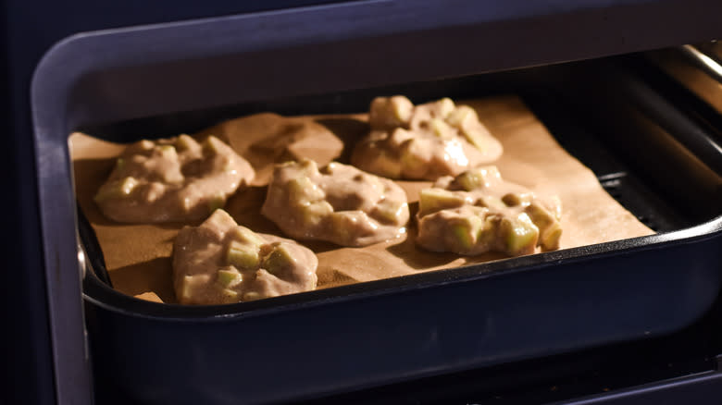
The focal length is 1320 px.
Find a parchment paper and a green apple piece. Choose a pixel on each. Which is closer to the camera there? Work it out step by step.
Parchment paper: at (329, 142), depth ≈ 81.7 cm
Green apple piece: at (438, 200), depth ≈ 72.9 cm
Compare the depths: 72.9 < 81.7
Closer to the camera: green apple piece
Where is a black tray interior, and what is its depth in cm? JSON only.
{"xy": [490, 84], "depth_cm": 87.1}
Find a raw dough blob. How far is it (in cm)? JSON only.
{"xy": [172, 179], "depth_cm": 75.8}
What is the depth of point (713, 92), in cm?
71.0
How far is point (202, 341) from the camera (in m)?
0.592
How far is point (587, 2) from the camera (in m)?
0.562
